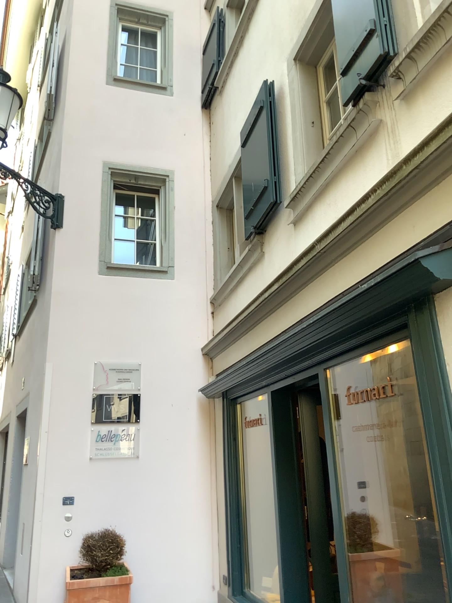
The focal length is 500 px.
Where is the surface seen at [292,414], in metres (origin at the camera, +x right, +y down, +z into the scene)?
(0.54, 0.95, 4.16)

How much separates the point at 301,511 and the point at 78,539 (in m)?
2.12

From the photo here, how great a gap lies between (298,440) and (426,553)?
1945 millimetres

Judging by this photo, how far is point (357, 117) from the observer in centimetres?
281

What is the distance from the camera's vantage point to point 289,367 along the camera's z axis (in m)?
3.55

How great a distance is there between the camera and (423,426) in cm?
216

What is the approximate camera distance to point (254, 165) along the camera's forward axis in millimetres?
4293

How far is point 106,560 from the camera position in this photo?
14.4 ft

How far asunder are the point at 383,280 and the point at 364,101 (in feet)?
3.74

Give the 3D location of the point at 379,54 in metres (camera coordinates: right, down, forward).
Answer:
(0.79, -1.27, 2.59)

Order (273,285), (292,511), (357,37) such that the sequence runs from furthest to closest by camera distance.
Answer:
(292,511)
(273,285)
(357,37)

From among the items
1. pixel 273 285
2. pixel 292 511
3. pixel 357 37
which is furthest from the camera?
pixel 292 511

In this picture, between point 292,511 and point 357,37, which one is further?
point 292,511

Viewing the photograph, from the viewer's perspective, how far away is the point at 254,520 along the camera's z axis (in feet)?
15.8

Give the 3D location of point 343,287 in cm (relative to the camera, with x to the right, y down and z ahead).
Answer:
(67, -7, 289)

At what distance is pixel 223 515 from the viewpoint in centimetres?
492

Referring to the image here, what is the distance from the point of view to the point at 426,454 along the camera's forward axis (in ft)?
7.04

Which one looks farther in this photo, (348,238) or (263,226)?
(263,226)

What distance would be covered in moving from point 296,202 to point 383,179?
4.21 feet

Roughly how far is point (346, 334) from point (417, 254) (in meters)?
0.86

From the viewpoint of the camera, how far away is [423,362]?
85.4 inches

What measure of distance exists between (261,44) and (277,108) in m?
1.16
